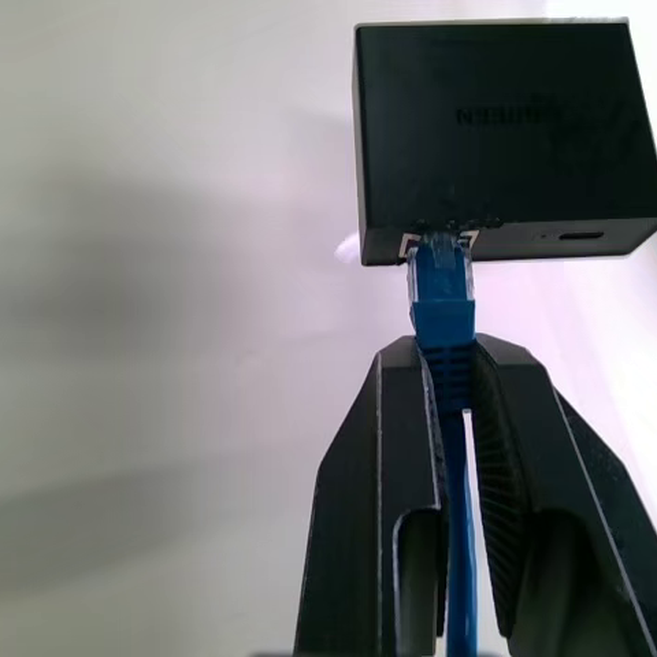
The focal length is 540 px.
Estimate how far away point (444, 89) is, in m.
0.095
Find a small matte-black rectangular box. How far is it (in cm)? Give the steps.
Pixel: (505, 130)
Edges: (357, 145), (651, 133)
Size in the image = sqrt((651 - 357)^2 + (145 - 133)^2) = 294 px
Physical size: about 5.2 cm
Distance = focal length * physical size / size in the image = 540 * 5.2 / 294 = 9.6 cm
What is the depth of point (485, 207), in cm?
9.1
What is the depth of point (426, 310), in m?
0.092
